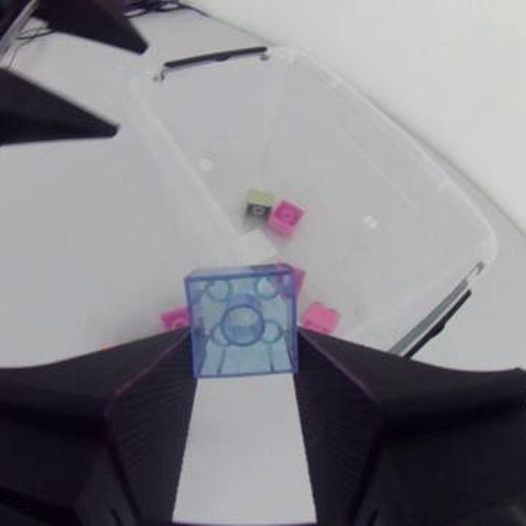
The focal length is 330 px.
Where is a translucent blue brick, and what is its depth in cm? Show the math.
Pixel: (241, 297)
Endpoints: (192, 324), (296, 317)
Size in the image = √((296 - 192)² + (324 - 317)²) = 104 px
Actual size ≈ 3.0 cm
Depth = focal length · actual size / size in the image = 330 · 3.0 / 104 = 9.5 cm
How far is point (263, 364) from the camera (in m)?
0.094
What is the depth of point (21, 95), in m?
0.113
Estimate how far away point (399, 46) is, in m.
0.475
